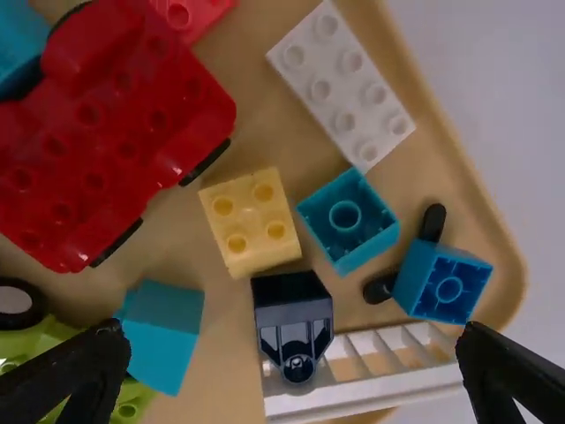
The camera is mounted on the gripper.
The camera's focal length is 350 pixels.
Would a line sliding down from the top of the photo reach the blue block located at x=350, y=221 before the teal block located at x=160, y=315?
Yes
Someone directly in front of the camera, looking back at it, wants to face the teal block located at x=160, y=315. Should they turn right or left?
Right
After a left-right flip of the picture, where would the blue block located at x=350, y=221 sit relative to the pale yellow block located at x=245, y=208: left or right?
Left
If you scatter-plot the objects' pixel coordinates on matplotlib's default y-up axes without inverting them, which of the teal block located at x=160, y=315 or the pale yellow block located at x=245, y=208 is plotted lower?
The pale yellow block
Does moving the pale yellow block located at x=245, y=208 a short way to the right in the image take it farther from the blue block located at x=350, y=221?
No
